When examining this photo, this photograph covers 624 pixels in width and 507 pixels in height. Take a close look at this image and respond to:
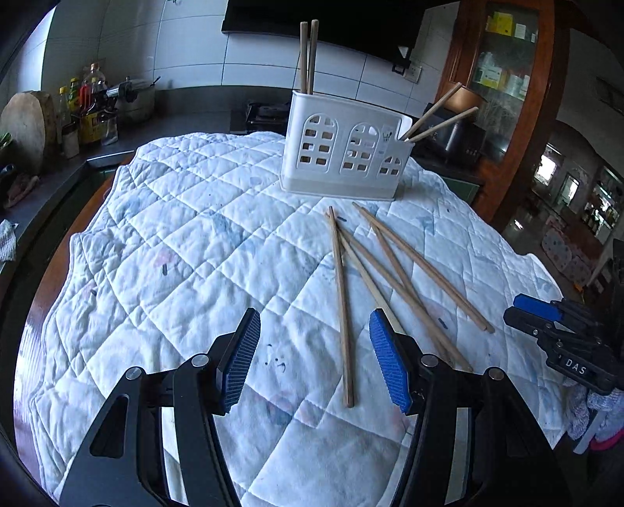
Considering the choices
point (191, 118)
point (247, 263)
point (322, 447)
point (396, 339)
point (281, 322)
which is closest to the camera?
point (396, 339)

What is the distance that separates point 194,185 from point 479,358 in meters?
0.417

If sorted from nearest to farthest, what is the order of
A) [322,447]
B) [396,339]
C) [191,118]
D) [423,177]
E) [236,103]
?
[396,339] < [322,447] < [423,177] < [191,118] < [236,103]

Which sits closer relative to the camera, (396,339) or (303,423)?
(396,339)

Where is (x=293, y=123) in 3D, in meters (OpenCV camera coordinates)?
(-0.027, -0.165, 0.277)

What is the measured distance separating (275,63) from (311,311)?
42.78 inches

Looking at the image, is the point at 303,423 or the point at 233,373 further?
the point at 303,423

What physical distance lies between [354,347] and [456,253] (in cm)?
23.1

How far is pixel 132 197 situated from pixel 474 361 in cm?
46.1

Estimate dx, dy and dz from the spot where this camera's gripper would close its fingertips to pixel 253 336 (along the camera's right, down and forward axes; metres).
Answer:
(-0.028, 0.004, -0.026)

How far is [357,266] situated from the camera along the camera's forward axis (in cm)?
24.3

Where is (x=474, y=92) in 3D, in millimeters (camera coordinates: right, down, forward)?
(690, -695, 698)

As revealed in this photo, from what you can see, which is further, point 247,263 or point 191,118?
point 191,118

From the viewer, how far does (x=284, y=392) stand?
140 mm

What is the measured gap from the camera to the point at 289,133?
0.964 feet

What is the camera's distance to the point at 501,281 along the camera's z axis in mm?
283

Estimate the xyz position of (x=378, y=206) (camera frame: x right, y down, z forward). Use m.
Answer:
(0.099, -0.071, 0.363)

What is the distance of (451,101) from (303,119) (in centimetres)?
96.5

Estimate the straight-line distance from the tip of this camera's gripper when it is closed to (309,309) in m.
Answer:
0.067

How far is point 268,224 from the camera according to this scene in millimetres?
270

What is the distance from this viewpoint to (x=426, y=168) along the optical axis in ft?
2.585

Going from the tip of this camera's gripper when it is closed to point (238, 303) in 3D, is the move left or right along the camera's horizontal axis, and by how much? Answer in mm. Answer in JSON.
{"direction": "left", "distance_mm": 62}

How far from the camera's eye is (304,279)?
0.721 ft

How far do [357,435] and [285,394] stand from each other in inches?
2.24

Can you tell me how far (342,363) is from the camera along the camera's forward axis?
0.163m

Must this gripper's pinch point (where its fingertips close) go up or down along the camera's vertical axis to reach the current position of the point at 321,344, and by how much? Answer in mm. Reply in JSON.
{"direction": "down", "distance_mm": 34}

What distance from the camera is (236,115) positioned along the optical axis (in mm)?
791
